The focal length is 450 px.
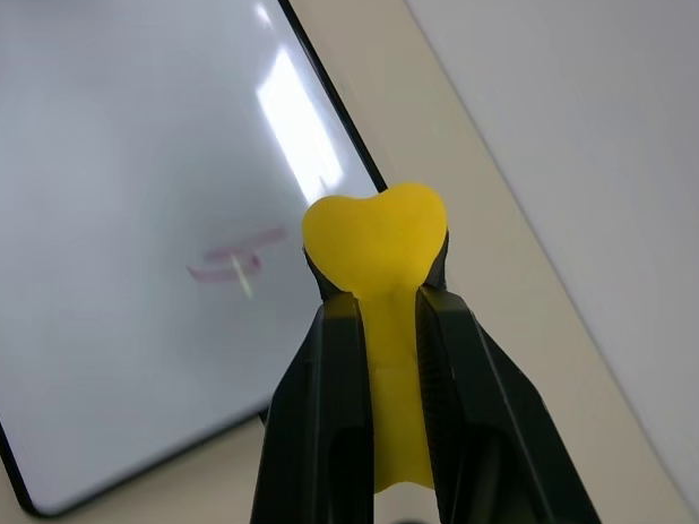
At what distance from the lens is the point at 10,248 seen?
0.199m

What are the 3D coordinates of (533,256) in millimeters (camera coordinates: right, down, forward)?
(121, -4, 296)

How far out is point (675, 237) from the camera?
278 mm

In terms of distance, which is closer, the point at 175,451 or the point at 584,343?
the point at 175,451

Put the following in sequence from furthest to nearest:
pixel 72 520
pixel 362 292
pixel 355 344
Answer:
pixel 72 520
pixel 362 292
pixel 355 344

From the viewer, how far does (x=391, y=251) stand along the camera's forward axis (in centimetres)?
10.0

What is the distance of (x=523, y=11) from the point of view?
0.278 meters

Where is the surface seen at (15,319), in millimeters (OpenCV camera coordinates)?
(-152, 26, 198)

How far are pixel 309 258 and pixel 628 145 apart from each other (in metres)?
0.253

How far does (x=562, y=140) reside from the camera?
0.282 meters

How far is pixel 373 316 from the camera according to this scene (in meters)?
0.097

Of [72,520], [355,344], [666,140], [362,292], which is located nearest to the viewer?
[355,344]

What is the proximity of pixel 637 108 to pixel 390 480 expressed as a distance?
10.77 inches

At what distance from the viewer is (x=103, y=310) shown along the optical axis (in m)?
0.201

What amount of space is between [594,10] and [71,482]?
1.206 ft

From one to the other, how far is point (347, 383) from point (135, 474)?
0.181 metres

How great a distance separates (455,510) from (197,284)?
0.163m

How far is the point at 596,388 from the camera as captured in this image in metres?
0.305

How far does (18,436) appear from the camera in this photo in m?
0.194

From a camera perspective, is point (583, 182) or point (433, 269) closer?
point (433, 269)

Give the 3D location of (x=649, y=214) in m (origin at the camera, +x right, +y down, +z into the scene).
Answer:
(0.187, -0.030, 0.278)

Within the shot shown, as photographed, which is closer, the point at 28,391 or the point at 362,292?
the point at 362,292
